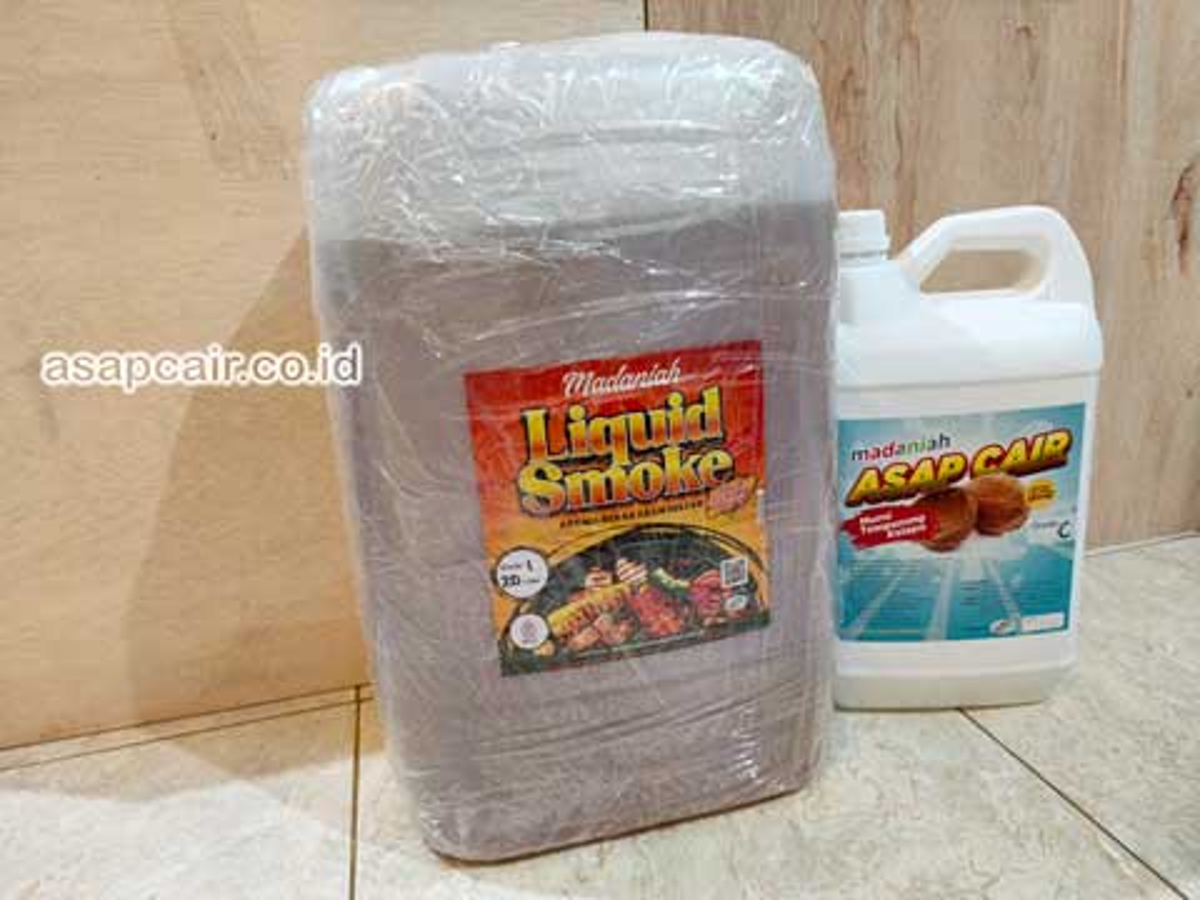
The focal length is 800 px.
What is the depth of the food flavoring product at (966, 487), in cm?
54.2
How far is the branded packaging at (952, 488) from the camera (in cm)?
54.2
